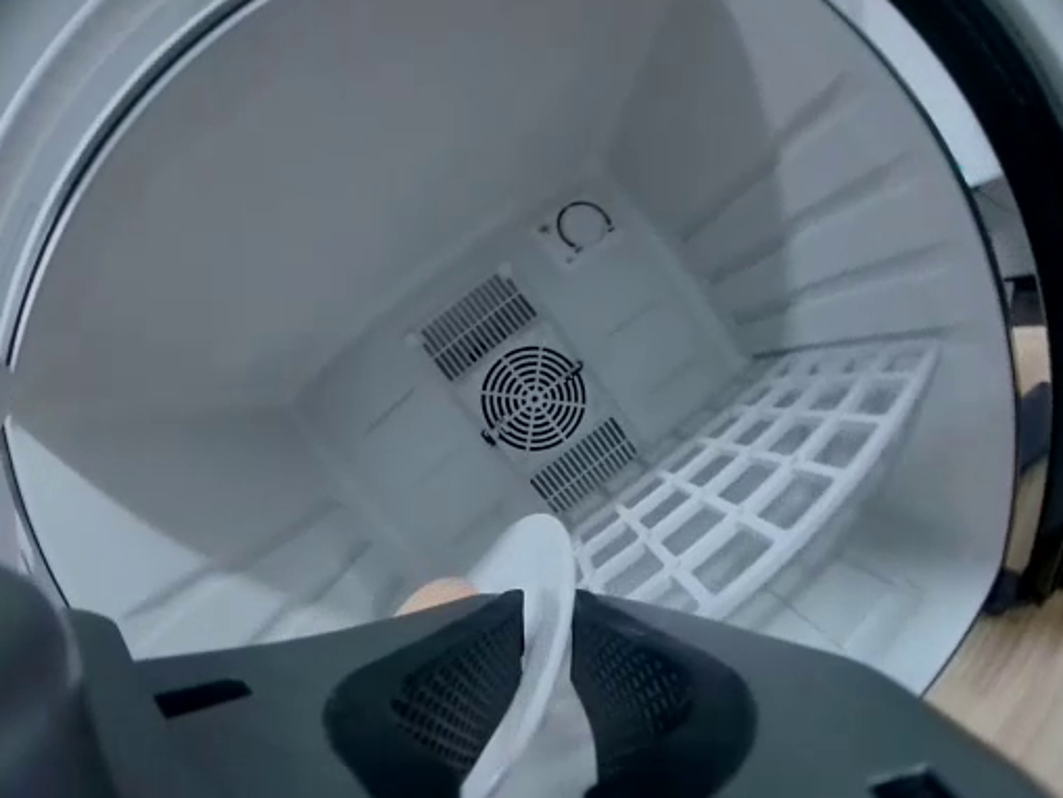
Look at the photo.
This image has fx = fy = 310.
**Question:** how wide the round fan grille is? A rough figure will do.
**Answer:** approx. 8 centimeters

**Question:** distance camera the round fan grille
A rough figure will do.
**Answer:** approx. 24 centimeters

